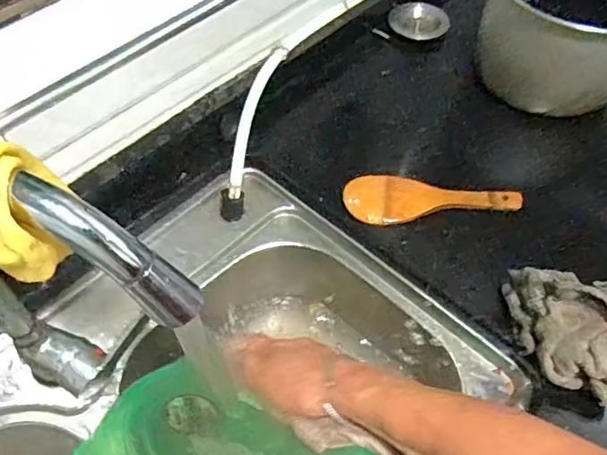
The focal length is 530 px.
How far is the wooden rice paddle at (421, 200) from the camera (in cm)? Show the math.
Opposite edges: (341, 199), (523, 199)
True size ≈ 20.7 cm
Apparent size = 523 - 341 = 182 px
Depth = focal length · true size / apparent size = 530 · 20.7 / 182 = 60.3 cm
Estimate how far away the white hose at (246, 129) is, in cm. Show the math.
Opposite edges: (278, 48), (228, 196)
True size ≈ 18.7 cm
Apparent size = √((278 - 228)² + (196 - 48)²) = 156 px
Depth = focal length · true size / apparent size = 530 · 18.7 / 156 = 63.5 cm
